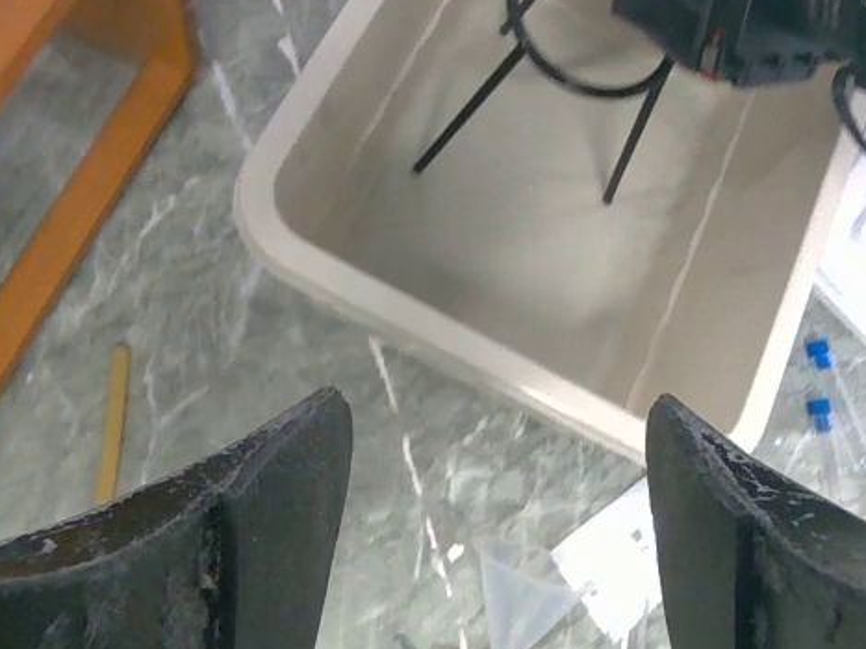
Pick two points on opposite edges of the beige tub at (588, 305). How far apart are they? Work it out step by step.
True span: about 21.3 cm
Opposite edges: (347, 5), (825, 231)
Span in pixels = sqrt((825 - 347)^2 + (231 - 5)^2) = 529 px
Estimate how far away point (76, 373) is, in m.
0.371
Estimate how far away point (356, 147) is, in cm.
39.3
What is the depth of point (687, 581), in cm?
10.9
